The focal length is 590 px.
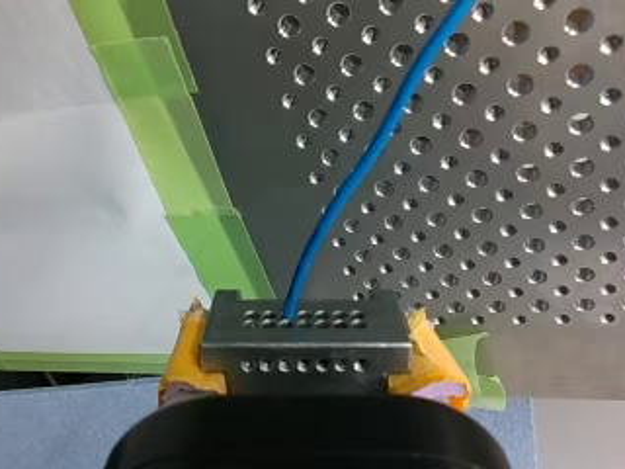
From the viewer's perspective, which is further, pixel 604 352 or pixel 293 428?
pixel 604 352

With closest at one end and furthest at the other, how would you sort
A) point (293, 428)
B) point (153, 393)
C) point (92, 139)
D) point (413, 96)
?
point (293, 428)
point (413, 96)
point (92, 139)
point (153, 393)

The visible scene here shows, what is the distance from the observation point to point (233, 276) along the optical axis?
34.2 centimetres

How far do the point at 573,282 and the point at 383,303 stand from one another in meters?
0.199

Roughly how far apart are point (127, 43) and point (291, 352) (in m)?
0.193

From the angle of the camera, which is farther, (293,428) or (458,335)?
(458,335)

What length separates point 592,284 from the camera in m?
0.282

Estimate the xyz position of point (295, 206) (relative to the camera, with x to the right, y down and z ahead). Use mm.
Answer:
(-8, -14, 293)

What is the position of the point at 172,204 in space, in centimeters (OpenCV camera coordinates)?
(-7.5, -1.6, 31.4)

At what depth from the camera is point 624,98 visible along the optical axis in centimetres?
22.1

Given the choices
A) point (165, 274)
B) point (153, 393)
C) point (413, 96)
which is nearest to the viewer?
point (413, 96)

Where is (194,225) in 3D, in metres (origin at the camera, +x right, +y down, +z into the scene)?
(-0.065, -0.005, 0.320)

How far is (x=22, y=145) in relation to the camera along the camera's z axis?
316mm

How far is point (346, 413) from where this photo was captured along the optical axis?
0.284 feet

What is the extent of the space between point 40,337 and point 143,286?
0.142m

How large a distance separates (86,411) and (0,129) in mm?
251

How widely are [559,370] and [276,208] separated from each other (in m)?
0.181

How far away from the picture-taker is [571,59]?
0.217 metres

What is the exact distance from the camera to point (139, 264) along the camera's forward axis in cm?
35.7

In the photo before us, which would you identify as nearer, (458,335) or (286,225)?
(286,225)

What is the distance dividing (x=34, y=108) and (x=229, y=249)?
0.401 feet

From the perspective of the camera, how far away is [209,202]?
0.306 m

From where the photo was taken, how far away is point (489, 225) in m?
0.274
